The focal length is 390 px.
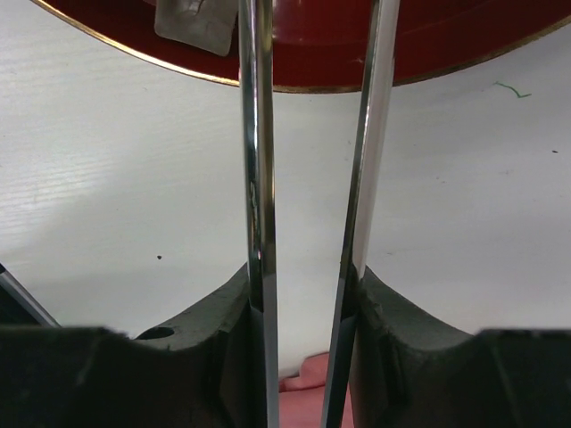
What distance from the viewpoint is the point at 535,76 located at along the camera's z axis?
152 millimetres

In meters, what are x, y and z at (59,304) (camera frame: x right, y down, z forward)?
(-0.163, 0.066, 0.287)

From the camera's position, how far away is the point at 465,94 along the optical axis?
16.0 centimetres

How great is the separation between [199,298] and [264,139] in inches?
8.02

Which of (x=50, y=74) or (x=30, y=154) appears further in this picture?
(x=30, y=154)

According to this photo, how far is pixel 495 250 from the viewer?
0.698ft

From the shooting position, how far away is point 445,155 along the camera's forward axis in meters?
0.18

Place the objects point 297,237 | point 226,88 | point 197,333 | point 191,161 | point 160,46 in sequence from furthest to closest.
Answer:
1. point 297,237
2. point 191,161
3. point 226,88
4. point 160,46
5. point 197,333

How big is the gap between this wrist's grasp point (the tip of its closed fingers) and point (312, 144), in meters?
0.06

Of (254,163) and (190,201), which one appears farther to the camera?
(190,201)

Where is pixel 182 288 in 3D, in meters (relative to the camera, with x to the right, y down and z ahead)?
(-0.068, 0.050, 0.262)

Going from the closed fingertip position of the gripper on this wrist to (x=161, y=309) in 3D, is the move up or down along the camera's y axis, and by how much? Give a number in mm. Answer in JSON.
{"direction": "down", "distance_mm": 51}

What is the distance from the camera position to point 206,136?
0.613 feet

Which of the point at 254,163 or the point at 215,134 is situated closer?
the point at 254,163

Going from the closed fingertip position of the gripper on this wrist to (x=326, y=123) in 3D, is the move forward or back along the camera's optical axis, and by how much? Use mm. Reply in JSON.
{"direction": "forward", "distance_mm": 26}

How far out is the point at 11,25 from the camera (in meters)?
0.16

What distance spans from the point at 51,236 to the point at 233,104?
0.15 meters

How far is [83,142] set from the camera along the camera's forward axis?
0.20 metres

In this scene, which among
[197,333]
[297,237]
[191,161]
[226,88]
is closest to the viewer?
[197,333]

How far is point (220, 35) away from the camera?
0.449 ft

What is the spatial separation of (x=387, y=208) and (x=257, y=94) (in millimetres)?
138

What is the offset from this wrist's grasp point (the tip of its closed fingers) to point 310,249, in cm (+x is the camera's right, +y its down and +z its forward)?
(0.7, 0.3, 7.8)

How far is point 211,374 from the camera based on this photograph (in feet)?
0.17

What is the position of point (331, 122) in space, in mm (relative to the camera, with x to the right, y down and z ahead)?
(21, -42, 175)

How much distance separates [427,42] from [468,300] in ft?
0.56

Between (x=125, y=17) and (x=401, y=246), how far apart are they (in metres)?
0.17

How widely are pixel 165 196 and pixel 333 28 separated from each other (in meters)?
0.12
